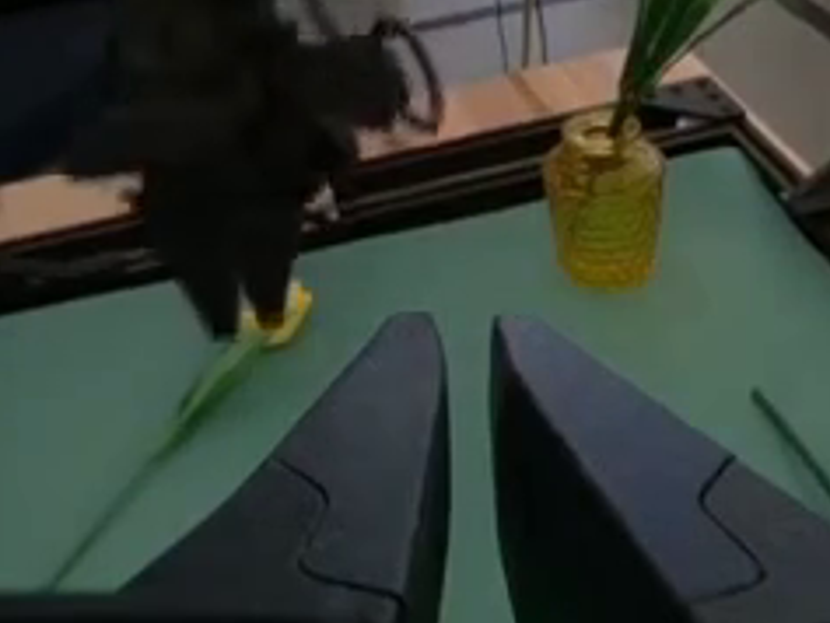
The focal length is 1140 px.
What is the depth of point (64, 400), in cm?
67.4
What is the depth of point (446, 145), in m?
0.84
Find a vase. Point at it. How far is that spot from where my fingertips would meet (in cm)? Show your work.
Where the fingertips would meet: at (474, 358), depth ≈ 10.9 cm
Vase: at (607, 166), depth ≈ 66.9 cm
Forward = object depth - fingertip depth = 66.9 - 10.9 = 56.0 cm
Right of the fingertips ≈ 13.2 cm
Down from the fingertips ≈ -1.8 cm
Total distance = √(forward² + right² + down²) = √(56.0² + 13.2² + (-1.8)²) = 57.6 cm
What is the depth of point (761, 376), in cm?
61.6
